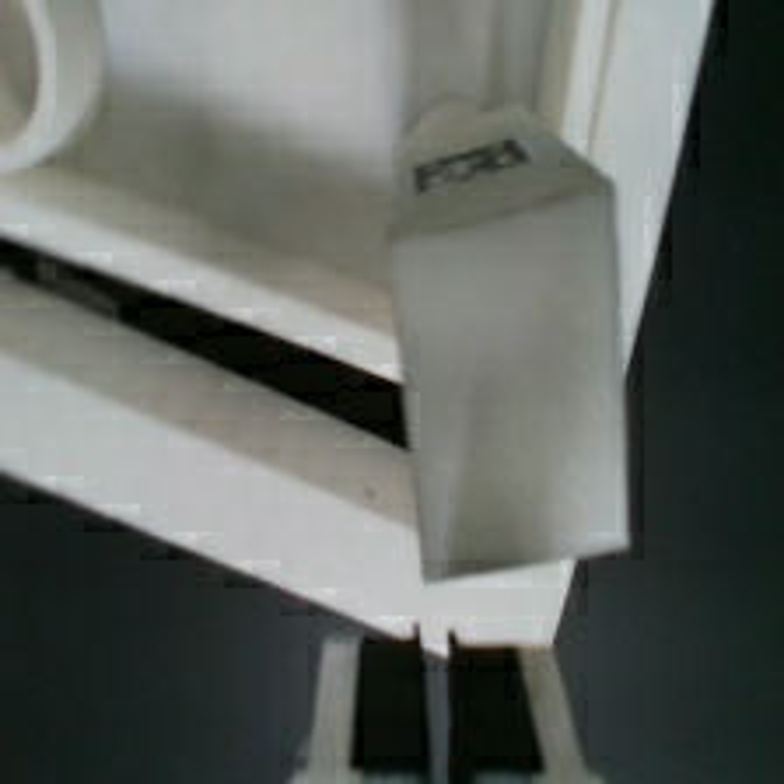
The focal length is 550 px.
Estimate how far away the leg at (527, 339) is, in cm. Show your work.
True span ~ 3.2 cm
Opposite edges: (400, 345), (617, 335)
Span in pixels = sqrt((617 - 400)**2 + (345 - 335)**2) = 217 px
Distance from the camera = focal length * true span / span in pixels = 550 * 3.2 / 217 = 8.1 cm
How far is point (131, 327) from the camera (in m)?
0.17
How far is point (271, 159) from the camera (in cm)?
15.8
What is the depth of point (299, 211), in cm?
16.1
